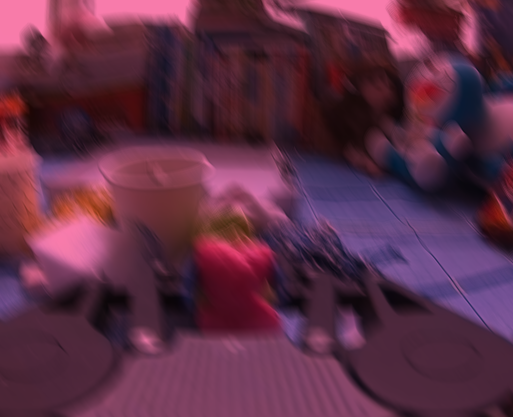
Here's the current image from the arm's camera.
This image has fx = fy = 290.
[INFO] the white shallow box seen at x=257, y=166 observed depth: 19.8 in
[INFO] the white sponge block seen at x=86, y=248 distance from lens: 6.0 in
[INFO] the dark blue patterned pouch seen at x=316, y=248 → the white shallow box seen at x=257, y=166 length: 12.4 in
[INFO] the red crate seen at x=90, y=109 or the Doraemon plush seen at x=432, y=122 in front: the Doraemon plush
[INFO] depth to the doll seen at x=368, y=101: 20.7 in
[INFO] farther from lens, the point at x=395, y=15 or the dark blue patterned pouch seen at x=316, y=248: the point at x=395, y=15
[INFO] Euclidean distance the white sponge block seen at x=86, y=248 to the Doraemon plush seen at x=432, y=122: 19.0 in
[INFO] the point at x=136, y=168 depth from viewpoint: 8.5 in
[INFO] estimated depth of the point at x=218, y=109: 25.3 in
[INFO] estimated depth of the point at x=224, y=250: 4.8 in
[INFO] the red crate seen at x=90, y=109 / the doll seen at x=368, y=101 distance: 24.0 in
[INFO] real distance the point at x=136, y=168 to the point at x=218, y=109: 18.5 in
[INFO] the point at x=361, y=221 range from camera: 12.8 in
